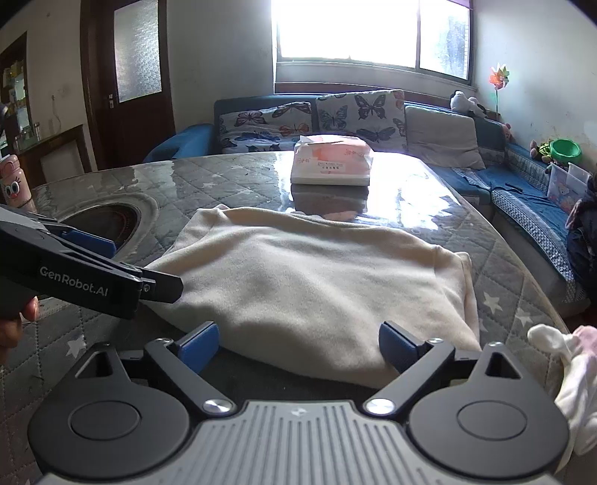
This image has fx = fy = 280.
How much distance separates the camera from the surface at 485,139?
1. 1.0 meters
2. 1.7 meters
2
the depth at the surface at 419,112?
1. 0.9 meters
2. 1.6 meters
2
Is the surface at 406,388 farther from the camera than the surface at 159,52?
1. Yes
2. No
2
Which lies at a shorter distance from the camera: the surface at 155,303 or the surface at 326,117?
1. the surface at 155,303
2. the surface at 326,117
1
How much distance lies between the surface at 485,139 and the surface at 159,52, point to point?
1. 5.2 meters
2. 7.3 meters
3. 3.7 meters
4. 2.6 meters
4
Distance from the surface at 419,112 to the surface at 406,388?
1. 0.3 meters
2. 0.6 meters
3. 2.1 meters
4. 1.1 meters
3
